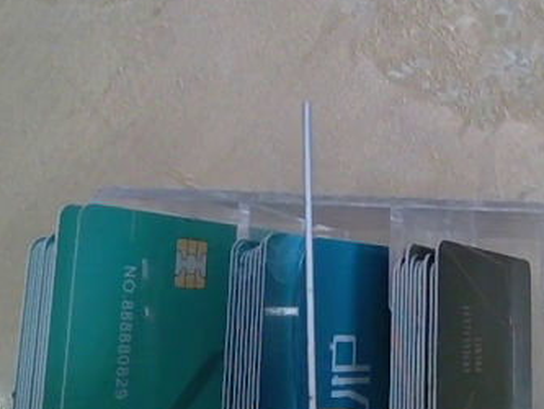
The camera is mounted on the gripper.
Input: Can you measure the point at (263, 143) to the point at (371, 274) (centimeters)?
Output: 7.1
Input: What distance is the point at (523, 87) from the camera at (centimeters)?
Output: 18.5
Input: Say the depth of the point at (8, 331). Use centimeters.
Output: 21.7
Input: Give me the depth of the point at (371, 274). Use centimeters.
Output: 14.8
Input: What's the depth to the point at (15, 188) (centimeters)?
Output: 22.5
